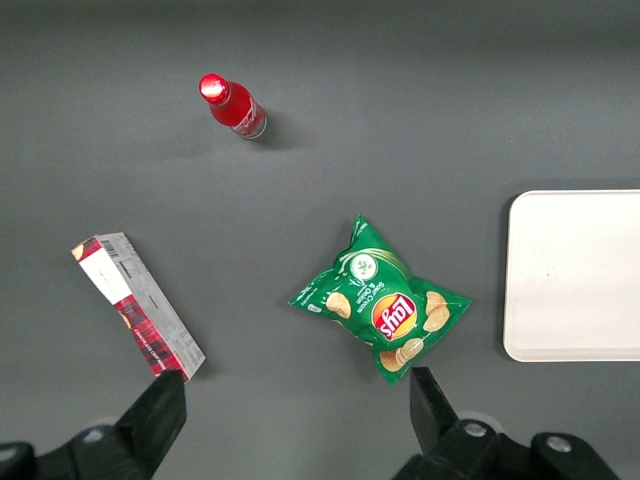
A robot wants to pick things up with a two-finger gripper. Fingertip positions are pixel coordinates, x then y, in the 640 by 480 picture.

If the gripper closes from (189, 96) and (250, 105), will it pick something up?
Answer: Yes

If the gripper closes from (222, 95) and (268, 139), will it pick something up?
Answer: No

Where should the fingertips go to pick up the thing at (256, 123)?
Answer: [[218, 60], [219, 129]]

